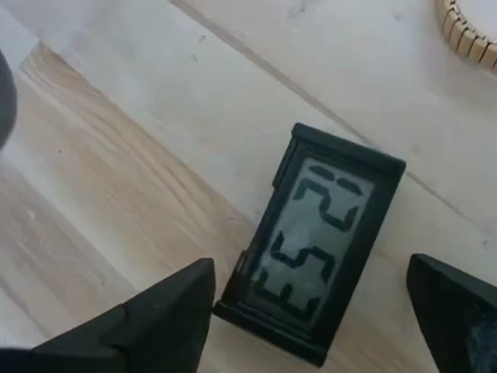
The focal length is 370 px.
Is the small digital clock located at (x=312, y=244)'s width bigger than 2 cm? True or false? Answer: true
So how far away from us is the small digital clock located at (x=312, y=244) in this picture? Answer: The camera is 4.3 in from the small digital clock located at (x=312, y=244).
